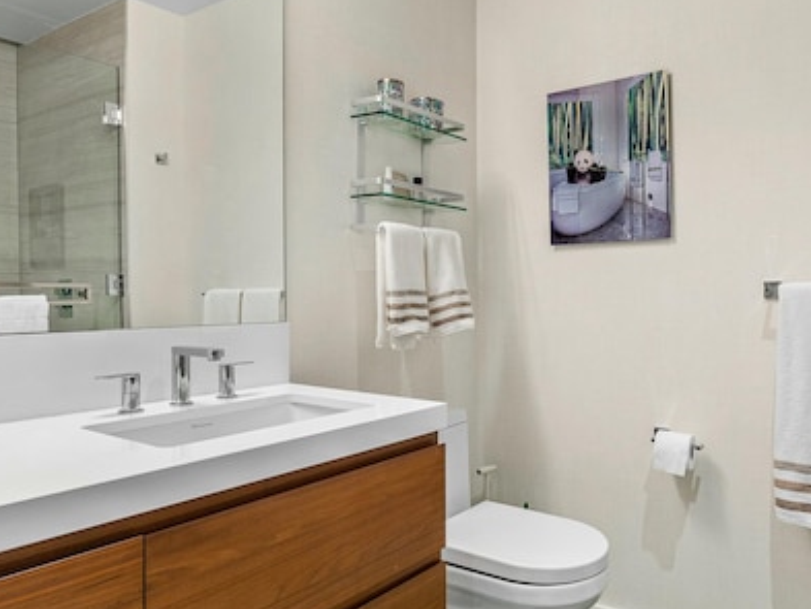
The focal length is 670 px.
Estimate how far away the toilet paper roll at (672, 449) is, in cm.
198.0
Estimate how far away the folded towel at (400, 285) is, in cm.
193.7
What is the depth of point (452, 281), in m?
2.088
